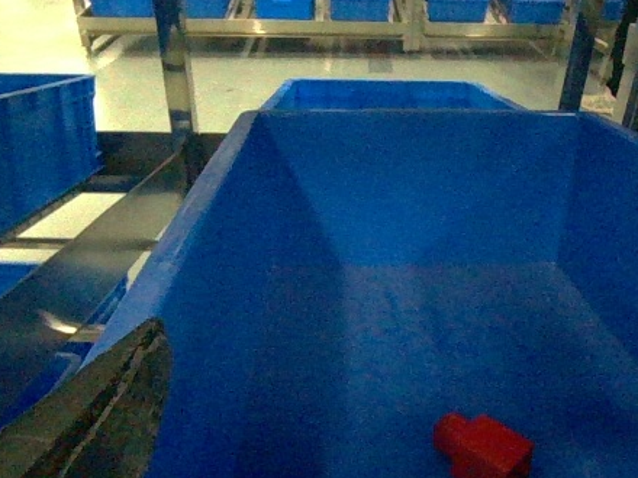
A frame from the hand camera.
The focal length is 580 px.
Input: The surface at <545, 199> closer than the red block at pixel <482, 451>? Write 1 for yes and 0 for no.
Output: 0
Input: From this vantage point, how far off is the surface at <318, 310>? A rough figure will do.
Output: about 547 mm
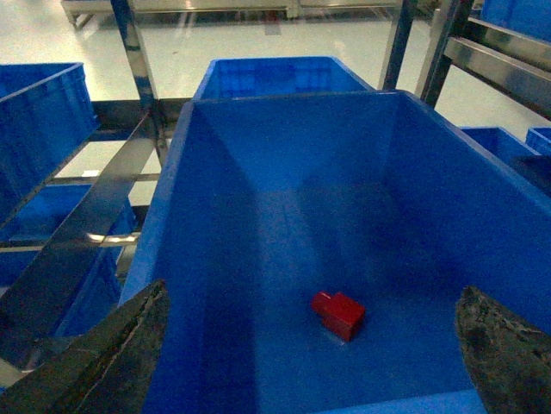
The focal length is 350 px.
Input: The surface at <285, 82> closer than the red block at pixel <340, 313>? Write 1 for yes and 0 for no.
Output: 0
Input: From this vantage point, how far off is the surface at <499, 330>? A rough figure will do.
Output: about 81 mm
